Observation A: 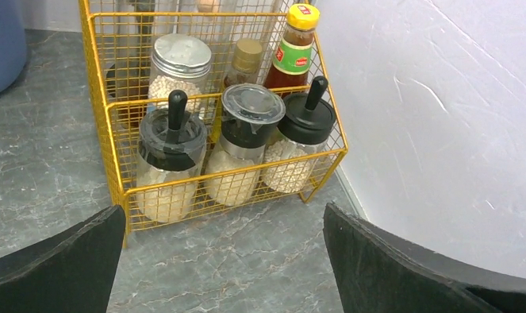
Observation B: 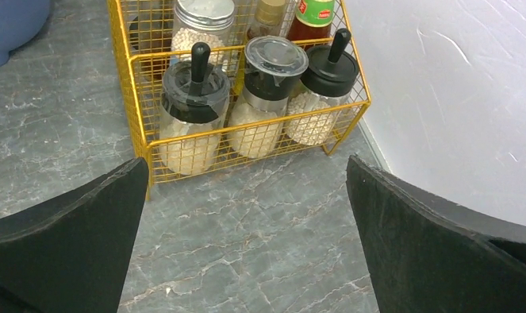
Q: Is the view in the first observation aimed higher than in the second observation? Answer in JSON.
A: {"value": "yes"}
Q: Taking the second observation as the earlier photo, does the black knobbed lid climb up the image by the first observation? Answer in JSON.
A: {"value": "no"}
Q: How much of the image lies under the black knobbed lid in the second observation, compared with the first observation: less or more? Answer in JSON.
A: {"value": "more"}
